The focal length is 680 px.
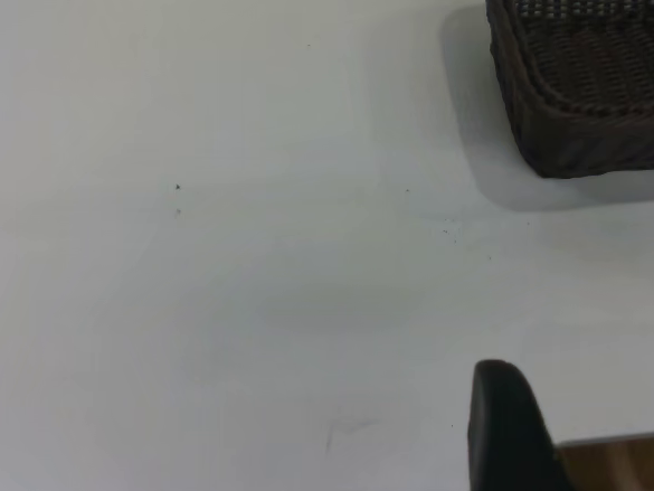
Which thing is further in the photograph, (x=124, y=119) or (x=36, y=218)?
(x=124, y=119)

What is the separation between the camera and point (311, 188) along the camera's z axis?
50.0cm

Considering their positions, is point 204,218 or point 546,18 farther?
point 546,18

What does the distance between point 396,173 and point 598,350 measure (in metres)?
0.185

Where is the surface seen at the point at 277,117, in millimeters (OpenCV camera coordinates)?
(-38, -98, 530)

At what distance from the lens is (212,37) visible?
0.568 meters

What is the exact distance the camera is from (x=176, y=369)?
43.7 centimetres

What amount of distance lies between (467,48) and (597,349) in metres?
0.265

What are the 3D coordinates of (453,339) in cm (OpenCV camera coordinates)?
(8.2, 6.1, 44.4)

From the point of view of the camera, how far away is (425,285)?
1.517 ft

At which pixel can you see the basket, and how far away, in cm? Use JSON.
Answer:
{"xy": [605, 91], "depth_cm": 52.2}

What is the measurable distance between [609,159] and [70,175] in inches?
15.00

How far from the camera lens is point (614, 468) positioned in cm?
41.6

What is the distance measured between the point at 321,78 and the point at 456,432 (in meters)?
0.477

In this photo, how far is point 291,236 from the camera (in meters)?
0.481

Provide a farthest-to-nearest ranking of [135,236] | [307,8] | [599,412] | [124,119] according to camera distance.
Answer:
[307,8] → [124,119] → [135,236] → [599,412]

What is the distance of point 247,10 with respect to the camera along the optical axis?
0.582 m

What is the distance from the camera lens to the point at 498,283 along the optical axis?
463 millimetres
